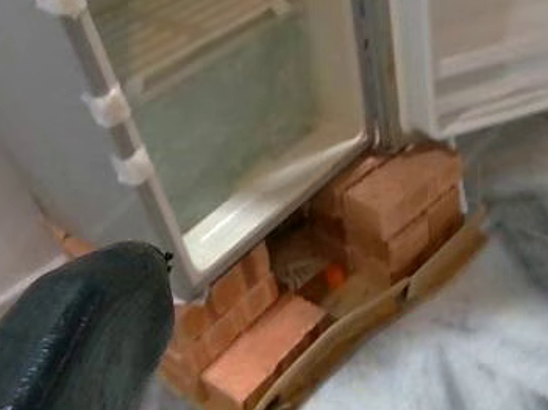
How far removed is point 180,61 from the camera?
32.08 inches

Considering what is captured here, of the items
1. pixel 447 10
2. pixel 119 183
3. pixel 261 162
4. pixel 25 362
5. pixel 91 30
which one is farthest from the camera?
pixel 261 162

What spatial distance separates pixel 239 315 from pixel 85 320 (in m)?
0.897

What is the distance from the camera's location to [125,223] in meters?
0.804

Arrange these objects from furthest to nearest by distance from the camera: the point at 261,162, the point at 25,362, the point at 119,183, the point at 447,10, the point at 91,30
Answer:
the point at 261,162 → the point at 447,10 → the point at 119,183 → the point at 91,30 → the point at 25,362

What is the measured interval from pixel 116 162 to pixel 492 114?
1.759ft

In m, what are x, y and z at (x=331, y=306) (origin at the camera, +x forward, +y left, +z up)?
(1.049, -0.096, -0.171)

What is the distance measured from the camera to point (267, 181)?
96.1 centimetres

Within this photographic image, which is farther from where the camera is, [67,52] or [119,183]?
[119,183]

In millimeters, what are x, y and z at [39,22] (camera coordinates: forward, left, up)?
(625, 219, 171)

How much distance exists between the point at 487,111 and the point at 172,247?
48.8 centimetres

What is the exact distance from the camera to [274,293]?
99.9 cm

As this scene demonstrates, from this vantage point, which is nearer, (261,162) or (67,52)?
(67,52)

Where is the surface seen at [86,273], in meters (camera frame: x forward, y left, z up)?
(0.078, 0.023, -0.008)

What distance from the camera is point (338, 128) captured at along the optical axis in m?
1.022

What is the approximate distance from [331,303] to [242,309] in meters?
0.173

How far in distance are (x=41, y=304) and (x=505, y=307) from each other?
99.7 cm

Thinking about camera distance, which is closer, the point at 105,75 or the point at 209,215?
the point at 105,75

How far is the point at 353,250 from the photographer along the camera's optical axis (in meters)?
1.053

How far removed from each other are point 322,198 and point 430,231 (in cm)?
18.7

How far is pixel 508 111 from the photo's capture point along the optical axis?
2.982 ft

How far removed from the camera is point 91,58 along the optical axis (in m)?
0.629

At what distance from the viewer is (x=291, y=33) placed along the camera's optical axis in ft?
3.047
